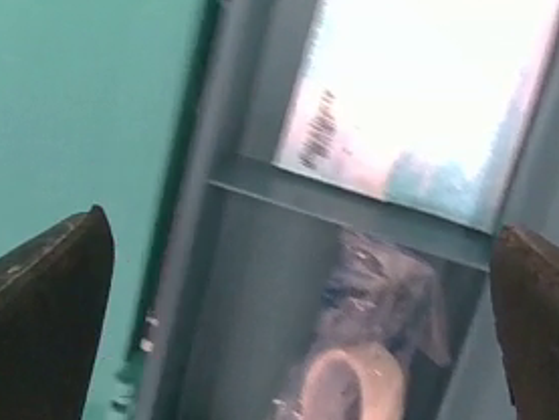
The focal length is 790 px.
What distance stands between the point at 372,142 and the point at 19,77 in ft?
0.396

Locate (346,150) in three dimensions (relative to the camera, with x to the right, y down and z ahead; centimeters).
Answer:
(1.8, -1.6, 21.0)

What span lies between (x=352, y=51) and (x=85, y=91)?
0.089 m

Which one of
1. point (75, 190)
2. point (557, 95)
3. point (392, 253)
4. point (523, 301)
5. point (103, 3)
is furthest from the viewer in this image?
point (75, 190)

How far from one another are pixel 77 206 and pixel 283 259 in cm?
7.4

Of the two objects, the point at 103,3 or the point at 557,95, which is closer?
the point at 557,95

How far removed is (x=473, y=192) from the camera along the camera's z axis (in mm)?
204

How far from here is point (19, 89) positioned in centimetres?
25.6

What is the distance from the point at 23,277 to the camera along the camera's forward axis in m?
0.114

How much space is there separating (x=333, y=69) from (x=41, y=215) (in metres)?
0.116

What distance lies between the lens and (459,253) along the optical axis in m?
0.197

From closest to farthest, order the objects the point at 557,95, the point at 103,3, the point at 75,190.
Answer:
the point at 557,95 < the point at 103,3 < the point at 75,190

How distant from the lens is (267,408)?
9.42 inches

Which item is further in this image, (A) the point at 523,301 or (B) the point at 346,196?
(B) the point at 346,196

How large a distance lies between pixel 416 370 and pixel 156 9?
0.397ft

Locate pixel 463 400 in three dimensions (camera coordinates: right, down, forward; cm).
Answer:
(5.3, 5.4, 23.0)

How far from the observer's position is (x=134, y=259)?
223 mm

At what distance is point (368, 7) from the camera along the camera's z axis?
19.6cm

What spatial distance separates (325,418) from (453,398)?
0.036 m

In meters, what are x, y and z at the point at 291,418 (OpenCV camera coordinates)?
(0.004, 0.058, 0.229)

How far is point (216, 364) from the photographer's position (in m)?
0.243

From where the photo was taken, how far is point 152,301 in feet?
0.752

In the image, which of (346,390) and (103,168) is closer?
(346,390)
